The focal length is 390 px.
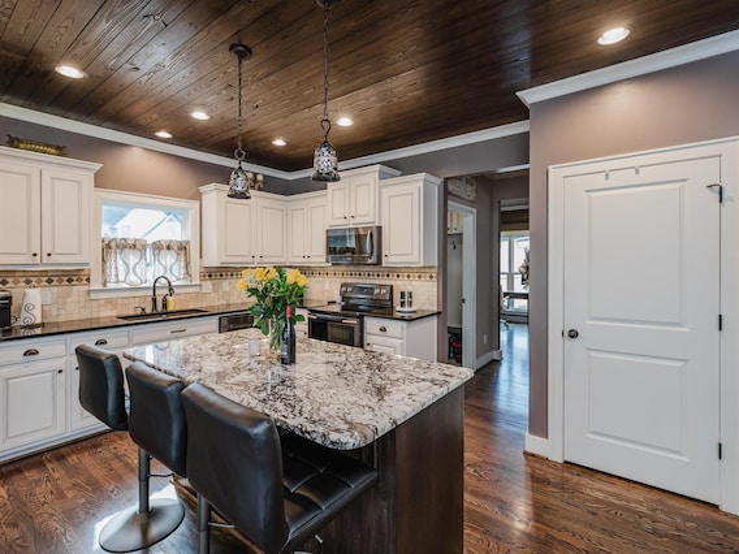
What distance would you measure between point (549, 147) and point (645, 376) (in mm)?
1694

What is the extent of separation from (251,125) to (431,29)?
6.85 feet

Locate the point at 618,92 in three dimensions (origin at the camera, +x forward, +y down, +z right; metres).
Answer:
(2.52, -1.21, 1.64)

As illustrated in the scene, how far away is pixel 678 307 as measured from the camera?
2351 millimetres

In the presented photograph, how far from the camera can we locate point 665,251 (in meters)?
2.38

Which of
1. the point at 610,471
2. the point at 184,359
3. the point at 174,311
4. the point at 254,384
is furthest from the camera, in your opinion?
the point at 174,311

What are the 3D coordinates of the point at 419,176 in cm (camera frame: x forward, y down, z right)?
(390, -102, 51)

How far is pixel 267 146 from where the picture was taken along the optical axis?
4285mm

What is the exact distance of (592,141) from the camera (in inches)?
103

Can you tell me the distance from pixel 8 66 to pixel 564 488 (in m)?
4.54

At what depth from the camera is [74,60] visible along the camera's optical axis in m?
2.48

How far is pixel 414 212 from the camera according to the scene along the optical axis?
3.95 meters

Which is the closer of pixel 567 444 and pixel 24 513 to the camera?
pixel 24 513

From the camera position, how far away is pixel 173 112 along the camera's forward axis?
3308 mm

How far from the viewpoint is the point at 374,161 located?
4.67 metres

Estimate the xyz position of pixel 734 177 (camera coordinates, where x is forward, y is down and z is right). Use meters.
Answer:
(2.16, -0.57, 2.07)

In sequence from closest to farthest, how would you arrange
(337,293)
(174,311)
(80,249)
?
(80,249)
(174,311)
(337,293)

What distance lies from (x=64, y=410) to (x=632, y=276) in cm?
421

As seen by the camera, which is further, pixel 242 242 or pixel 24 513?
pixel 242 242

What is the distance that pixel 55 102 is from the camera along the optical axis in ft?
10.2

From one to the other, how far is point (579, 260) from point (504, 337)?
5421 mm

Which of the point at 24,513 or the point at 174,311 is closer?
the point at 24,513

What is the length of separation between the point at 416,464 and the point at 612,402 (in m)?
1.80
